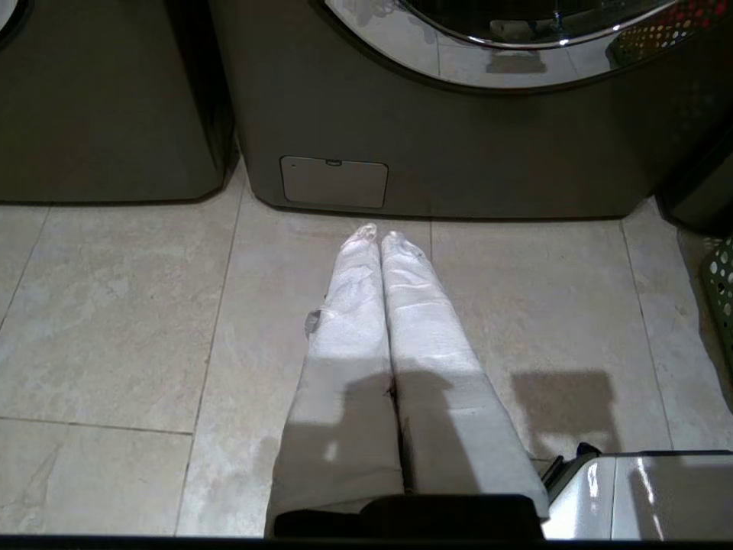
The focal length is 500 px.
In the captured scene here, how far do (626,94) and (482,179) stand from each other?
22.3 centimetres

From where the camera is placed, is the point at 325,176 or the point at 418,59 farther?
the point at 325,176

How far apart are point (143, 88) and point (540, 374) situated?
716 millimetres

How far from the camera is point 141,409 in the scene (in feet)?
2.374

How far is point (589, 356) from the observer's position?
2.636 feet

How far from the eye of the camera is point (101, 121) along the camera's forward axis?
2.293ft

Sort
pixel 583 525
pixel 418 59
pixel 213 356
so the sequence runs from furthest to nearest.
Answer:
pixel 213 356 > pixel 418 59 > pixel 583 525

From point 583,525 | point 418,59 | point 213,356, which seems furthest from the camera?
point 213,356

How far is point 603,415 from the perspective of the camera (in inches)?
29.89

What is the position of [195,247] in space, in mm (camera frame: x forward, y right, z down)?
(861, -305, -49)

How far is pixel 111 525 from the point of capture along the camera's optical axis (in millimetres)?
647

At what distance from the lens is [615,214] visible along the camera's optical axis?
89.9 centimetres

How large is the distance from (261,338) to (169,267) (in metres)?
0.213

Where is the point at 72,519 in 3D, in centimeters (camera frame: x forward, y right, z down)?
(64.8, -40.7, 33.8)

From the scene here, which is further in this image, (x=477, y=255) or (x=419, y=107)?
(x=477, y=255)

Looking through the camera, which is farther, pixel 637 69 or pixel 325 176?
pixel 325 176

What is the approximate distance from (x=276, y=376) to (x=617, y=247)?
0.637 meters

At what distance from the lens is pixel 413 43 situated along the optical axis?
0.571 metres

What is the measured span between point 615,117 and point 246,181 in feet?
2.040

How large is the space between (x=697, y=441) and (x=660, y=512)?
0.356 meters

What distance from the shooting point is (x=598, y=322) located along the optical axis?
832 millimetres

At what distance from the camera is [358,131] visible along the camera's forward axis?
2.329 ft

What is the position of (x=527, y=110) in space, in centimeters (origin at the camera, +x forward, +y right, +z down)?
(67.3, 21.2, -21.9)
